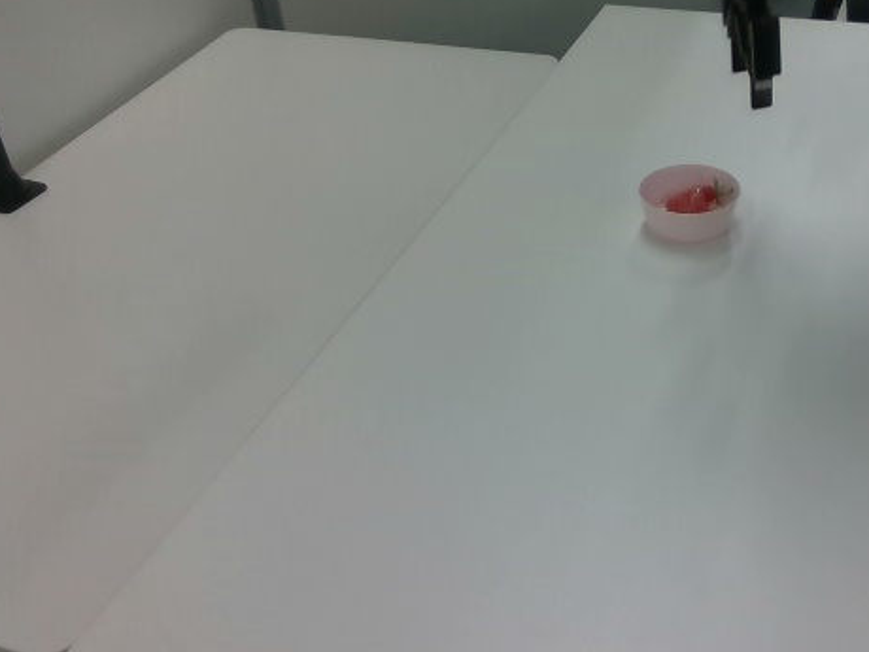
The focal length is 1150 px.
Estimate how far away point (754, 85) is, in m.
1.182
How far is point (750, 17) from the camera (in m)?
1.147
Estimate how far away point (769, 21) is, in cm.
112.3
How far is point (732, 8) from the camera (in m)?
1.190
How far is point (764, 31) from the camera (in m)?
1.126
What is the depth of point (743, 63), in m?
1.267
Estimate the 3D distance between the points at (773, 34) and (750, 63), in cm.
4.5
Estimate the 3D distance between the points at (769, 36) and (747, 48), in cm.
4.0
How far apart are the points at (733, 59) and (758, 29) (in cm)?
13.8
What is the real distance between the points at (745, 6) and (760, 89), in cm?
8.5
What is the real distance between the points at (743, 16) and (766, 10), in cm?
2.8
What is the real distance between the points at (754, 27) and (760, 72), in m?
0.047
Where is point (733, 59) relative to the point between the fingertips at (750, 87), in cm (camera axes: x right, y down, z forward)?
-1.4, -3.6, 2.6
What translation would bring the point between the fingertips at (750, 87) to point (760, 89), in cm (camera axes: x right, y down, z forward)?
-0.1, 1.4, -5.9
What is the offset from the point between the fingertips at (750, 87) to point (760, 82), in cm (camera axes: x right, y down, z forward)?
-0.2, 0.7, -6.4
